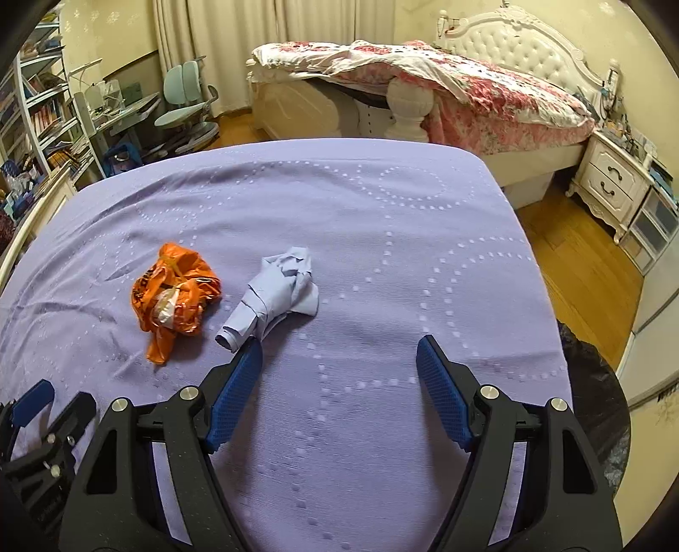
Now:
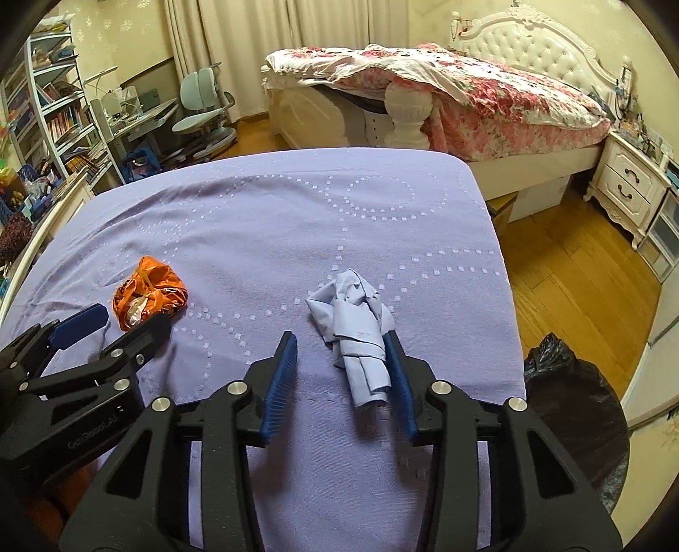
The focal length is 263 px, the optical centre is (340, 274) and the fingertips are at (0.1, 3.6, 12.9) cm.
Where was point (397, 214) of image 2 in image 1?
[434, 203]
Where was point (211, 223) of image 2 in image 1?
[232, 210]
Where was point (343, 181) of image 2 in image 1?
[373, 170]
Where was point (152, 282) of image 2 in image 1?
[181, 271]
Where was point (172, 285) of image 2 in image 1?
[204, 274]
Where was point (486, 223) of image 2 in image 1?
[511, 215]
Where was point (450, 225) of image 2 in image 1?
[483, 215]
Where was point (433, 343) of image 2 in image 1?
[495, 323]
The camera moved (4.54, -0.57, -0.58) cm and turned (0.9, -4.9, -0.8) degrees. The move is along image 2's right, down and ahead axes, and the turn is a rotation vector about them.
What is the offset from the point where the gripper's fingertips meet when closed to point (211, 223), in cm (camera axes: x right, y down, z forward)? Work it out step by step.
Match in image 1: (232, 210)
Lens distortion: too large to triangulate
Estimated depth ≈ 20.9 cm
Right of the camera ≈ -11.5 cm
Down from the camera ≈ -4.5 cm
From the fingertips = (right, down, depth) − fingertips = (-11.5, -4.5, 20.9) − (0.1, 3.6, 12.9) = (-11.6, -8.1, 8.0) cm
Between the fingers? no
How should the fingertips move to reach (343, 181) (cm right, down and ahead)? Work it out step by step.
Match in image 1: (373, 170)
Lens distortion: small
With the camera's turn undone = (373, 170) rotated by (-0.9, 4.9, 0.8) degrees = (397, 174)
Shift in x = 397 − 343 = 54 px
Pixels from centre = 397 − 340 = 57 px
Depth = (focal length × move right − pixels from centre × move ahead) / shift = (263 × 4.54 − 57 × (-0.58)) / 54 = (1194.02 − (-33.06)) / 54 = 1227.08 / 54 = 22.7 cm
Right of the camera ≈ 0.2 cm
Down from the camera ≈ -8.4 cm
From the fingertips = (right, down, depth) − fingertips = (0.2, -8.4, 22.7) − (0.1, 3.6, 12.9) = (0.1, -12.0, 9.8) cm
Between the fingers? no
